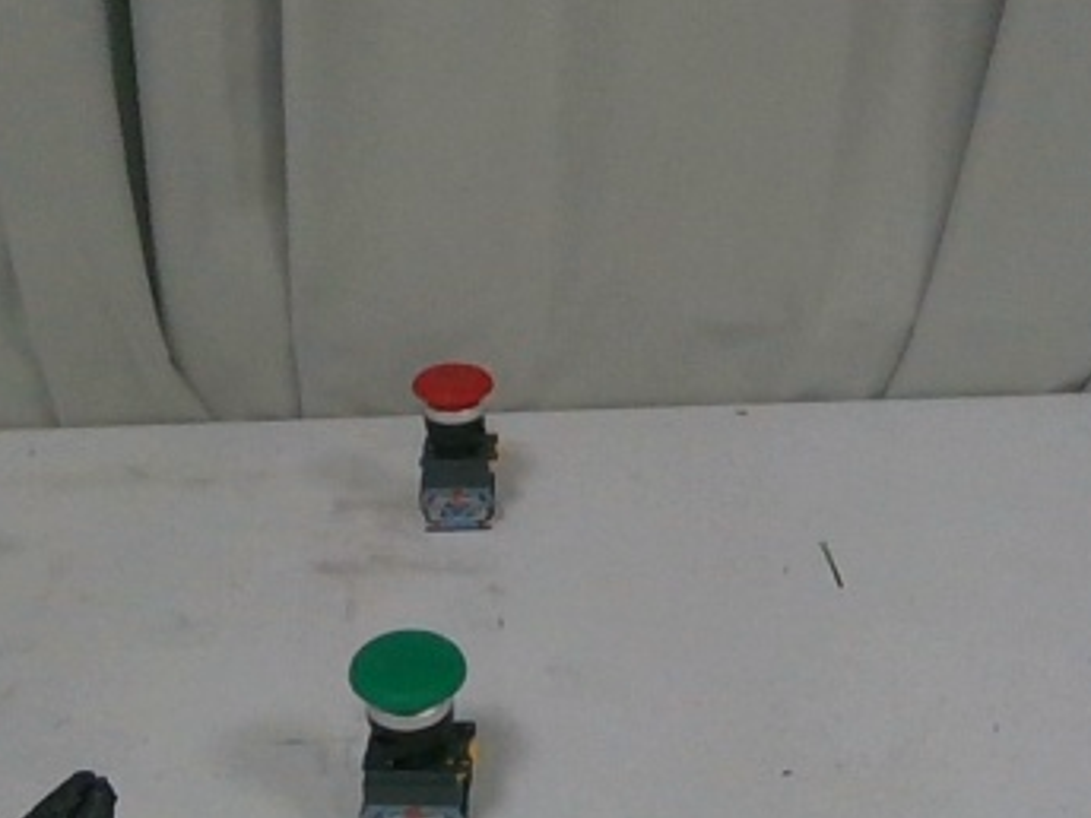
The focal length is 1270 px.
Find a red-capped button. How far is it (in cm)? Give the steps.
Position in the image: (455, 385)
Edge pixels: (413, 386), (493, 386)
Span in the image = 493 - 413 = 80 px
Real span ≈ 3.7 cm
Distance from the camera = focal length · real span / span in the image = 1270 · 3.7 / 80 = 58.7 cm
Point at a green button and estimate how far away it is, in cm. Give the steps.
Position in the image: (404, 670)
Edge pixels: (350, 673), (464, 673)
Span in the image = 464 - 350 = 114 px
Real span ≈ 3.8 cm
Distance from the camera = focal length · real span / span in the image = 1270 · 3.8 / 114 = 42.3 cm
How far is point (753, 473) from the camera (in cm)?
65.8
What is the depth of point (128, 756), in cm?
49.1
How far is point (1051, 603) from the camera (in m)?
0.556
